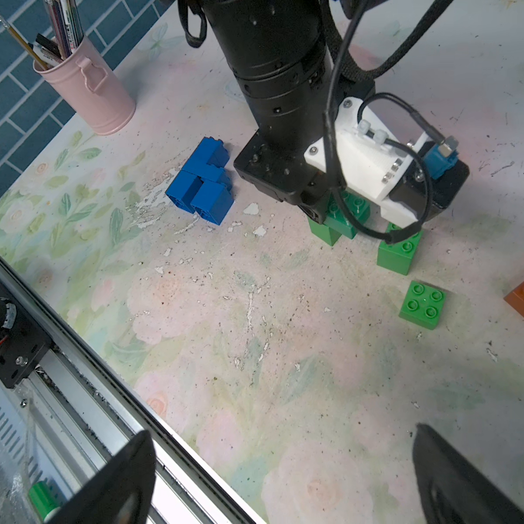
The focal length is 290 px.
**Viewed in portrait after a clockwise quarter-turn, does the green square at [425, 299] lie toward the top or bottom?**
Bottom.

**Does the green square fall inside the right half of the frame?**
Yes.

